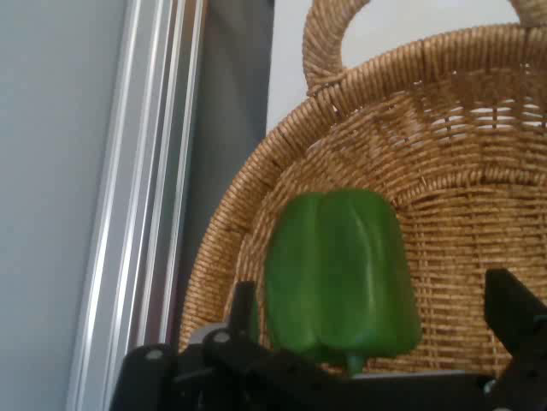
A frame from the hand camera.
Pixel (157,171) lies at a distance from the pepper at (342,274) of about 27.7 centimetres.
From the viewpoint of this photo, the pepper at (342,274) is 22.5 centimetres away.
From the viewpoint of this photo, pixel (139,232) is 43.3 centimetres away.
